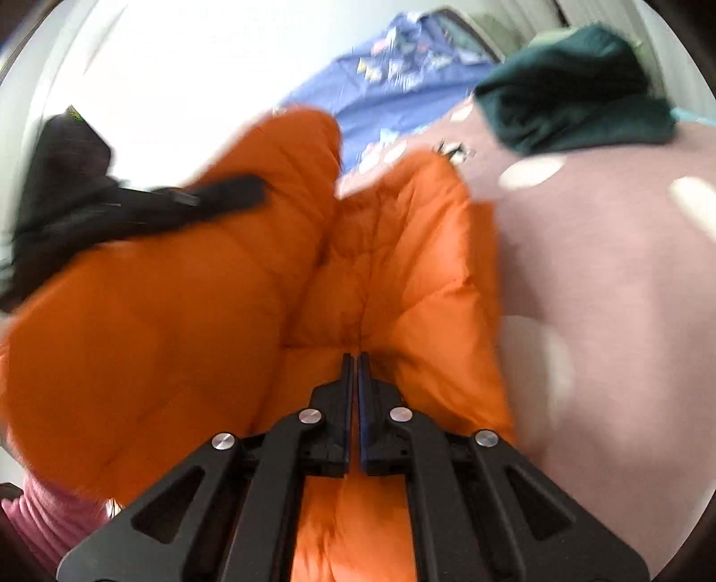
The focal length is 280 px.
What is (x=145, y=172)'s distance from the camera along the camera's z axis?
1249 millimetres

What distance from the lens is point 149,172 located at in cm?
124.9

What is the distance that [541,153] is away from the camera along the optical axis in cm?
22.1

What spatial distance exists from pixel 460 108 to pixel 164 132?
1.532m

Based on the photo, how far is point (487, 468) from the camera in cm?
5.4

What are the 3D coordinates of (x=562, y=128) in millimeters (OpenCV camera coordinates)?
(223, -175, 191)

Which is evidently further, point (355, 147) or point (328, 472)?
point (355, 147)

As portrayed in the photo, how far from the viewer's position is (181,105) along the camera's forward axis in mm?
994

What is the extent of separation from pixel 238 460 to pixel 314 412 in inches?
1.13

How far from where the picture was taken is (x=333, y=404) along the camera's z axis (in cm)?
8.9

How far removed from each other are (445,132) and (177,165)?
4.795 ft

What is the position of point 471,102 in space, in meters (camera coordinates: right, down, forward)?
(0.302, -0.492, 0.543)

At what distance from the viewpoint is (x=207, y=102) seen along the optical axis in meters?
0.996

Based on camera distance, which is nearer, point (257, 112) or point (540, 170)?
point (540, 170)

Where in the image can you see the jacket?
(157, 323)

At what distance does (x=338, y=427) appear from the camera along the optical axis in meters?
0.078

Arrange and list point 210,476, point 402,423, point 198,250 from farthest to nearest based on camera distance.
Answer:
point 198,250 → point 402,423 → point 210,476

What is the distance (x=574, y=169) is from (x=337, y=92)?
1.017m
